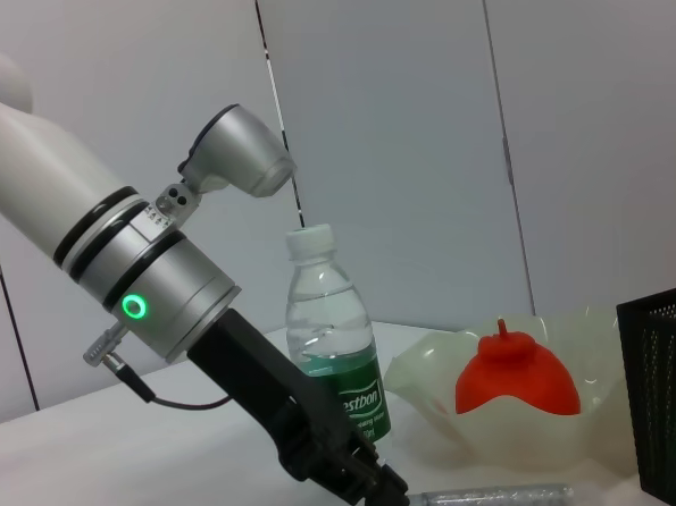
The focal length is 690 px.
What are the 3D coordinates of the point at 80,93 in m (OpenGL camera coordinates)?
(-0.317, 0.196, -0.859)

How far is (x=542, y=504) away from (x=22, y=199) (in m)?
0.326

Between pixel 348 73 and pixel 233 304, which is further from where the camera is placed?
pixel 233 304

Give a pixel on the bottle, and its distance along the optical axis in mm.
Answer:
[338, 351], 448 mm

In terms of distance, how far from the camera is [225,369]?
35.7 cm

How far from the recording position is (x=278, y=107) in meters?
1.003

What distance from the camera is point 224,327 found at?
355 millimetres

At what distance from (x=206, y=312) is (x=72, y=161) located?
0.336 feet

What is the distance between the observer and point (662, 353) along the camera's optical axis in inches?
13.95

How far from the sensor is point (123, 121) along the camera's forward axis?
2.910 ft

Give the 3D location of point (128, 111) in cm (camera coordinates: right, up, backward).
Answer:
(-26.7, 18.1, -89.0)

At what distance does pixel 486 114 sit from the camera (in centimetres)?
69.5

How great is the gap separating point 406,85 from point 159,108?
33.8 centimetres

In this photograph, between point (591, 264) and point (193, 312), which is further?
point (591, 264)

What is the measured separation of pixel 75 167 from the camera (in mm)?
352

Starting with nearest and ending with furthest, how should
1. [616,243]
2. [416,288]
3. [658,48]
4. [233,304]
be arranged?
[658,48] → [616,243] → [416,288] → [233,304]

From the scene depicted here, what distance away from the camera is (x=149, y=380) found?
875 millimetres

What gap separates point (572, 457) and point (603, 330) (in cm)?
15.4
